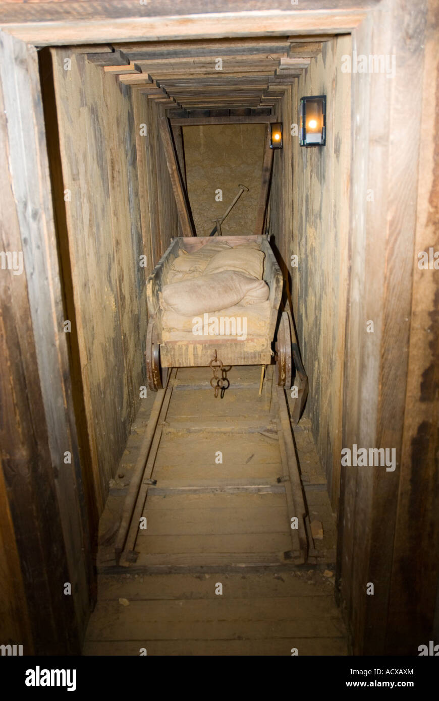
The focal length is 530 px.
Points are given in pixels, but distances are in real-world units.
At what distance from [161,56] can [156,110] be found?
3477 mm

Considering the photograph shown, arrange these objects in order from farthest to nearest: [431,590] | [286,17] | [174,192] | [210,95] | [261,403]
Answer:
[174,192] > [210,95] > [261,403] > [431,590] > [286,17]

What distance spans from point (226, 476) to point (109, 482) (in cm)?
100

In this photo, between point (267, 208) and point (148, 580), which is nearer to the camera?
point (148, 580)

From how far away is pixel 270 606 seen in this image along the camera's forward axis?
3379 millimetres

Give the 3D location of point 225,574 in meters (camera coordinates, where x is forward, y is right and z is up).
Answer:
(3.65, 0.04, -1.55)

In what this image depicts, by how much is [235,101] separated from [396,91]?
641 centimetres

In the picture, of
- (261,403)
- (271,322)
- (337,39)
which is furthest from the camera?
(261,403)

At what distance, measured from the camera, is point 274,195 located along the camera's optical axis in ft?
32.0

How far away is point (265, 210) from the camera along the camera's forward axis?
33.7ft

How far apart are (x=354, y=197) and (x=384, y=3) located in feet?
2.58

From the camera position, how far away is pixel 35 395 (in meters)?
2.52

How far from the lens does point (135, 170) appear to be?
599 centimetres

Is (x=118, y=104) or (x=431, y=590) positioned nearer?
(x=431, y=590)

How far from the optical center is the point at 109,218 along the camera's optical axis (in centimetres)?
464

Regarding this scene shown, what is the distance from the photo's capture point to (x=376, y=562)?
264 cm

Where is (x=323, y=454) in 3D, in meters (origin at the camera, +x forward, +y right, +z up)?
(4.56, 0.90, -0.90)

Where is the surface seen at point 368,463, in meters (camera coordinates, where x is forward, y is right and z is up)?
(2.54, 0.72, -0.54)

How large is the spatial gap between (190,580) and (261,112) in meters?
8.28

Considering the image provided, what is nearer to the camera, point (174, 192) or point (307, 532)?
point (307, 532)

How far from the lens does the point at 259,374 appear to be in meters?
6.60

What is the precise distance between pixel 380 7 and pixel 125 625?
11.6 feet

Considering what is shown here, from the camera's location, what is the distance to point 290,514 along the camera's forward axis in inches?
155
